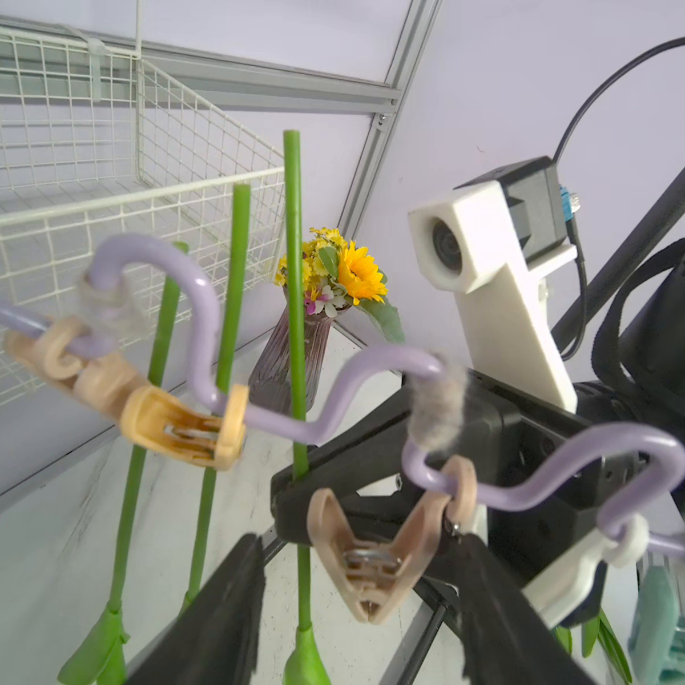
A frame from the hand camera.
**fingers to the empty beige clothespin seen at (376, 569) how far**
2.2 cm

